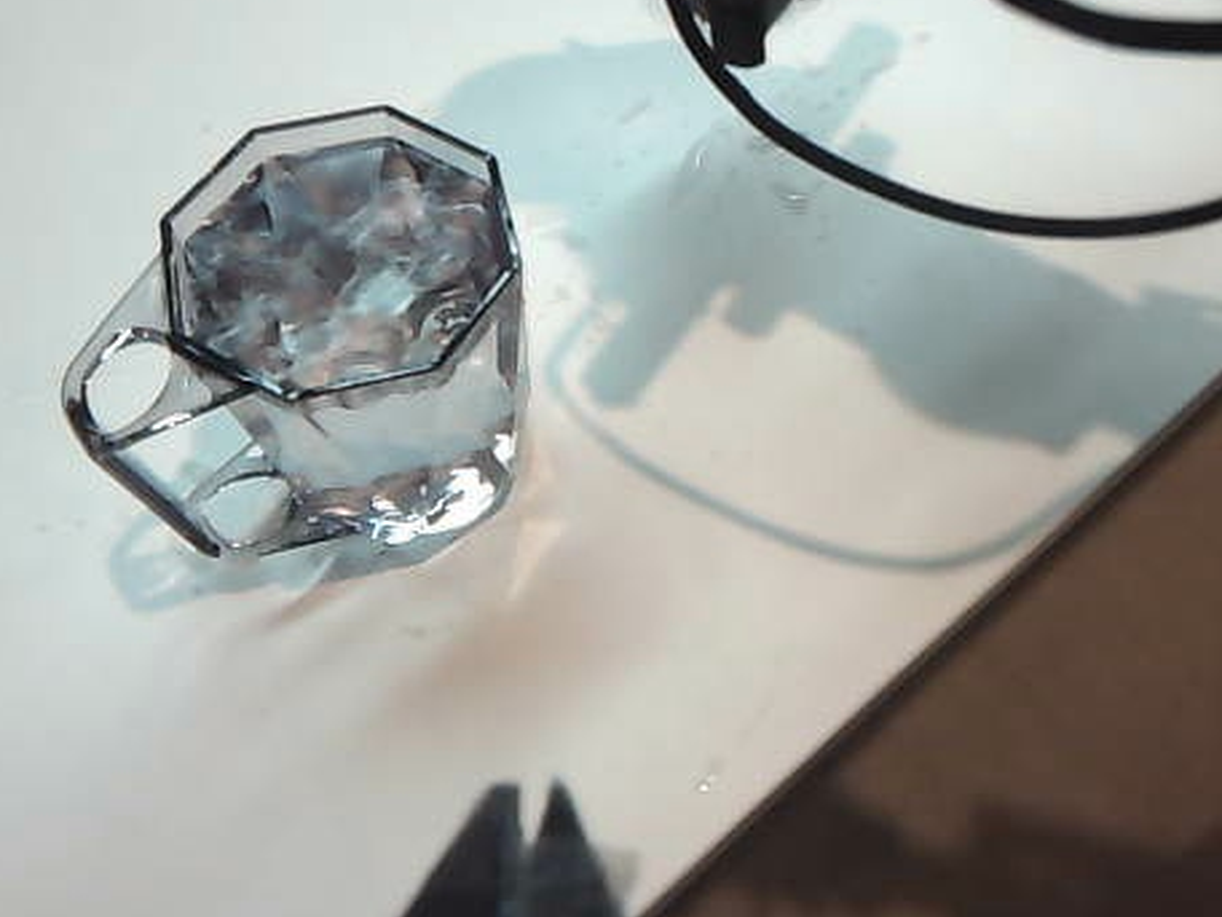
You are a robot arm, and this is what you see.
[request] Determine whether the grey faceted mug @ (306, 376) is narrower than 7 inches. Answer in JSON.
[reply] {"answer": true}
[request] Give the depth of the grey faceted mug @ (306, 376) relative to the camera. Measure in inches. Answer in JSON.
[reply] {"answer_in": 10.8}
